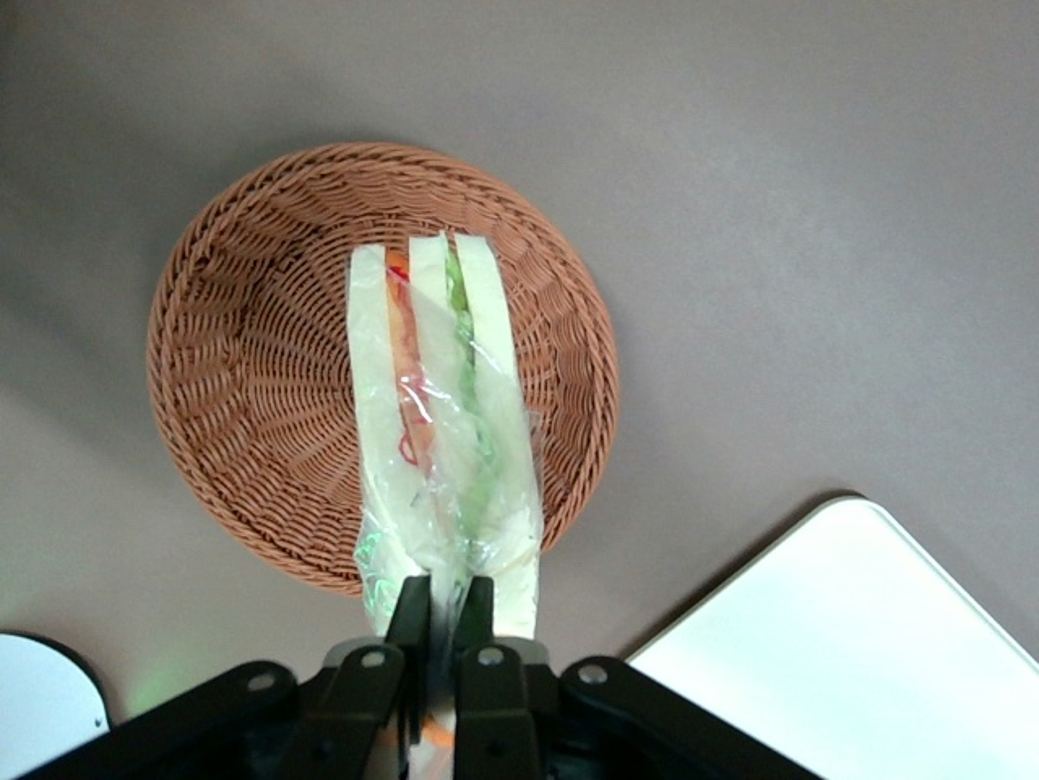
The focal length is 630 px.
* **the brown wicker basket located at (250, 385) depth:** 0.437 metres
